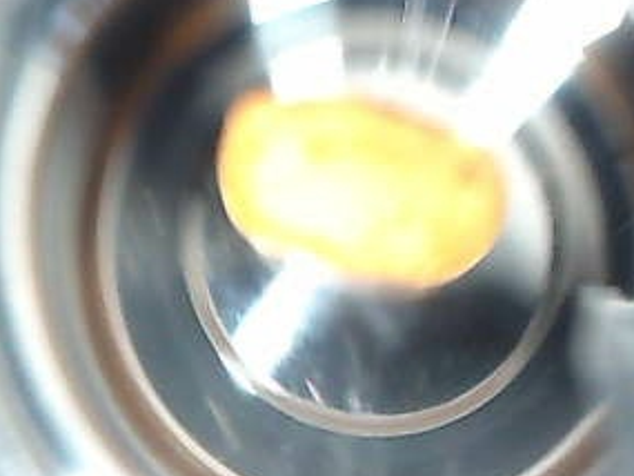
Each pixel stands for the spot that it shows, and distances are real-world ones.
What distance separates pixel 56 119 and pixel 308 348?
4.39 inches

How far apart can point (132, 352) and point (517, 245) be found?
134 millimetres

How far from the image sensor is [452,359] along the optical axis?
13.36 inches

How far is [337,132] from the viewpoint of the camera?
0.290m

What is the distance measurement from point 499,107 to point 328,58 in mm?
63

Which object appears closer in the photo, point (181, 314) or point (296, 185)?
point (296, 185)

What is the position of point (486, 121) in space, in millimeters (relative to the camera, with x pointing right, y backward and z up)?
(61, -357, 42)

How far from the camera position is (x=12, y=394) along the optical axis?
0.327 feet

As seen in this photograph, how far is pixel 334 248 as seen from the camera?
292 millimetres

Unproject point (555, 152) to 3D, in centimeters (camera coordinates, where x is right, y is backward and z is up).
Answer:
(8.3, -34.8, 3.0)

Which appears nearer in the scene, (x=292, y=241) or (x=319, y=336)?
(x=292, y=241)

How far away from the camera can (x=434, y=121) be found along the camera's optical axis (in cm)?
29.8

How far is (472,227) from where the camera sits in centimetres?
29.6

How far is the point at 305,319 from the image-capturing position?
1.117ft

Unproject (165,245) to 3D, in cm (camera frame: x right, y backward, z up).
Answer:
(-5.1, -34.2, -0.3)

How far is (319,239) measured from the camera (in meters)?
0.291

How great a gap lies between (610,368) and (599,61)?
0.251 m

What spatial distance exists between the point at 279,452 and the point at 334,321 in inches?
1.91

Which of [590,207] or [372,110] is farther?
[590,207]

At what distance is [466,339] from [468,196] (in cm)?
6.7

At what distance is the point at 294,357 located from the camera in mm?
340
